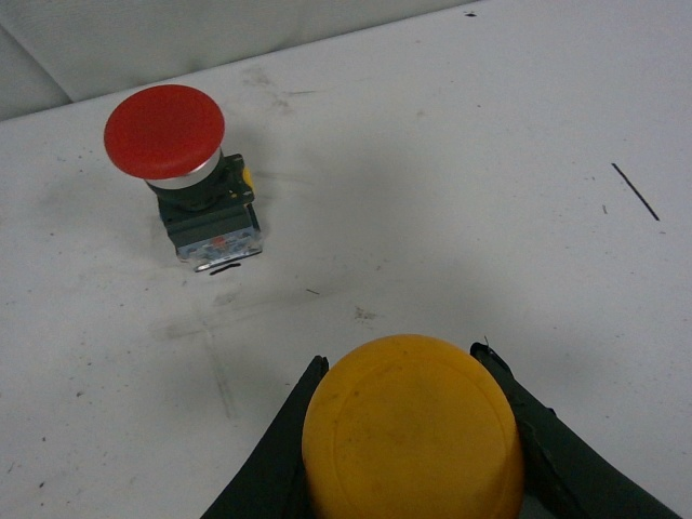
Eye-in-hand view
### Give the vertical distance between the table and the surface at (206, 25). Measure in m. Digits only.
0.031

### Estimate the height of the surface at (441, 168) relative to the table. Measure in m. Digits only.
0.000

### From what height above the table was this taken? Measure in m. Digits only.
0.180

